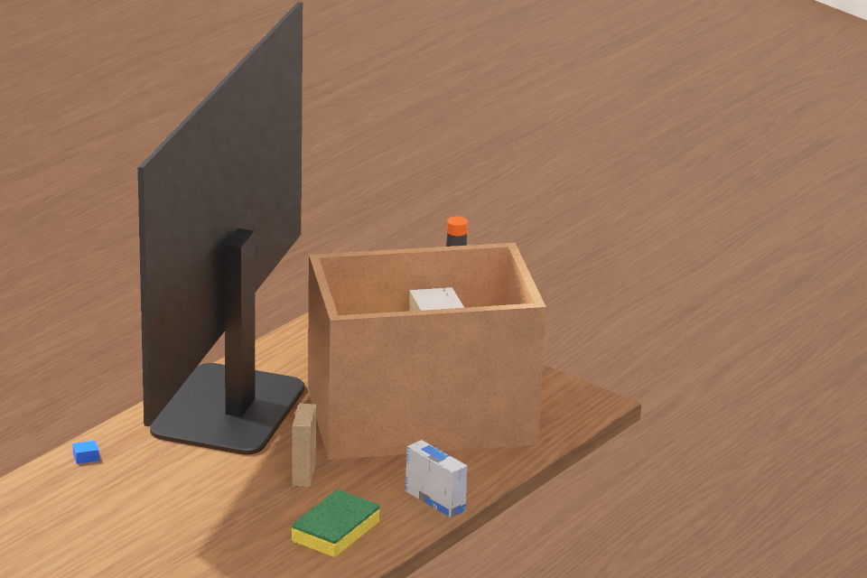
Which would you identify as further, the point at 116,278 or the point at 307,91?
the point at 307,91

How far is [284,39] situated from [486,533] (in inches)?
54.77

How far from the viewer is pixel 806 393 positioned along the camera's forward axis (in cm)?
537.9

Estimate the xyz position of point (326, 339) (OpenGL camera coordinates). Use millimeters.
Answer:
(-147, -69, -3657)

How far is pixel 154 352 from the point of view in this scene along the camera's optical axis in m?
3.47

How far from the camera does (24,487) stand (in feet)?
11.89

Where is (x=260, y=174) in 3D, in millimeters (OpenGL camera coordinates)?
(-245, 162, -3782)

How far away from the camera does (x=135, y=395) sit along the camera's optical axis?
529.3cm

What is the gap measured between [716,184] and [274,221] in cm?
254.0

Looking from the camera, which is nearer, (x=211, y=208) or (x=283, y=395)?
(x=211, y=208)

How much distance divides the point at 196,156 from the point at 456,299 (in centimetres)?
47.3

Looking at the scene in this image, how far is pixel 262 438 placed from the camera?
3.74 meters

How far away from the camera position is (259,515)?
11.741ft

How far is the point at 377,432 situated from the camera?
12.157 feet

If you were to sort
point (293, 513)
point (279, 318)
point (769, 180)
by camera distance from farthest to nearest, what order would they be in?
point (769, 180)
point (279, 318)
point (293, 513)

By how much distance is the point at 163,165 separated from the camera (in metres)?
3.39

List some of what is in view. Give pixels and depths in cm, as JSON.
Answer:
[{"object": "block", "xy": [86, 452], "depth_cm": 367.8}, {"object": "box", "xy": [436, 479], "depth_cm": 358.2}]

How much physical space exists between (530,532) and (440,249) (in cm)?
120.1
